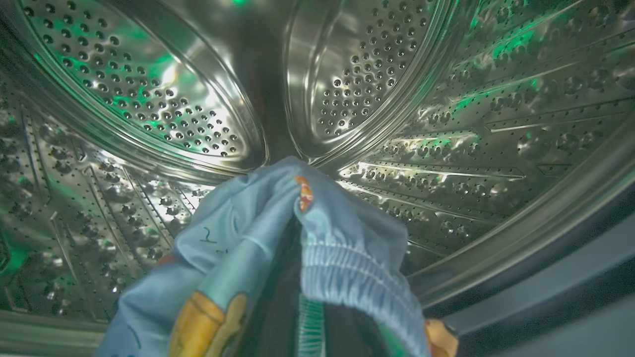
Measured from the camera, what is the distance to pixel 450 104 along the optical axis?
10.85 inches

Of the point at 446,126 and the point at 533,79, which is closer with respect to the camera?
the point at 533,79

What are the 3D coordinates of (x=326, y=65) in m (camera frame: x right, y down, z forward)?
(0.013, -0.159, 0.304)

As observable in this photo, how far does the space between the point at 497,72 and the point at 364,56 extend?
0.146 m

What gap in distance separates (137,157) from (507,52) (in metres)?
0.439

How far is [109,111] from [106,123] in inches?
0.74

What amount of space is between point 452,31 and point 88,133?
445 mm

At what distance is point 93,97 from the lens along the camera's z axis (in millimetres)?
276

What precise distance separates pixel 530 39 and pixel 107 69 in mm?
423

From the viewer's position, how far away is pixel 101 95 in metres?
0.276

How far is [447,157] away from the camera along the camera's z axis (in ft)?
0.853

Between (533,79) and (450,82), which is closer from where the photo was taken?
(533,79)

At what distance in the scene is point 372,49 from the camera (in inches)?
11.52

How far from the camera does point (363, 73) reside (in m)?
0.310

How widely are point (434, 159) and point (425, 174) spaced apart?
0.064ft

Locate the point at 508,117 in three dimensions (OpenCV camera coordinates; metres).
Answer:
(0.172, -0.067, 0.211)

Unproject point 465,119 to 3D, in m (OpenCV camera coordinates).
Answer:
(0.159, -0.077, 0.254)

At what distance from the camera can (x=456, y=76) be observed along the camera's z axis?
0.273 meters

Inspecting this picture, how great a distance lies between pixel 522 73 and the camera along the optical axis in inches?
8.08

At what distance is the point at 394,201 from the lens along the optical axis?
11.59 inches

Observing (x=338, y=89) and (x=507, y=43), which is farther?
(x=338, y=89)
